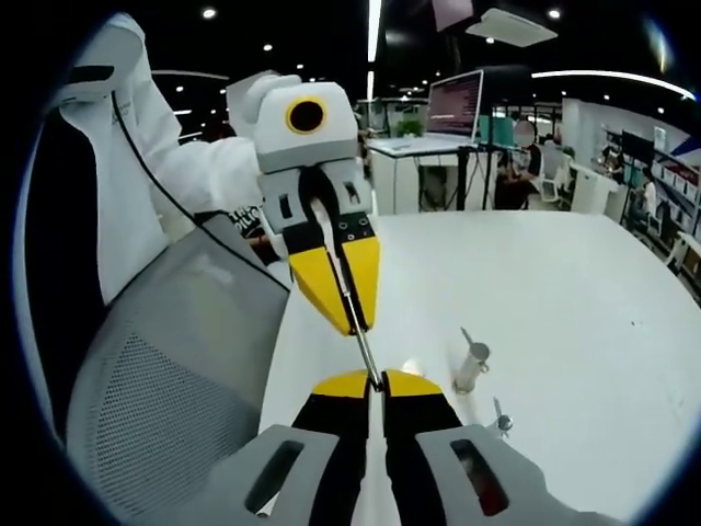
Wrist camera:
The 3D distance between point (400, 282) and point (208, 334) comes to 27.9 cm.
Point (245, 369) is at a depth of 23.7 cm.
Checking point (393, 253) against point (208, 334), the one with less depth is point (208, 334).
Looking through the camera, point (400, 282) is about 35.6 cm away.
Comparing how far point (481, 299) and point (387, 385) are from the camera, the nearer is point (387, 385).
